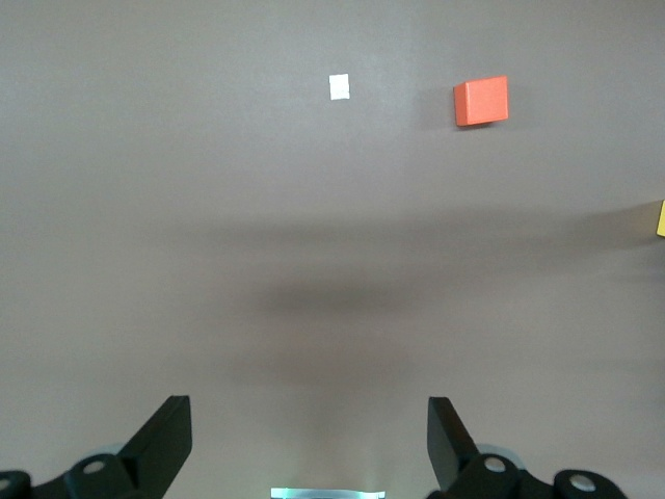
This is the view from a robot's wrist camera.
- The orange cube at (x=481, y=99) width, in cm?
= 6.2
